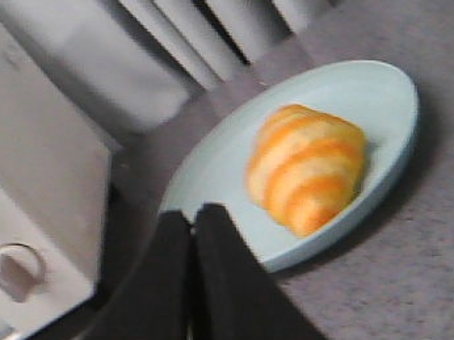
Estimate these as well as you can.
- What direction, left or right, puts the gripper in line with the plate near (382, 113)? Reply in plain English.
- Aligning the TCP with the plate near (382, 113) requires a shift to the right.
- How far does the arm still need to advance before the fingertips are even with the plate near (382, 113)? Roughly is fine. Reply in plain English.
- The approach depth from the fingertips to the plate near (382, 113) is about 31 centimetres.
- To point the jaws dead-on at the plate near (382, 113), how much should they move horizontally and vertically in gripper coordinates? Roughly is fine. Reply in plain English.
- The sideways and vertical offset from the gripper's axis to the plate near (382, 113) is 13 centimetres right and 11 centimetres down.
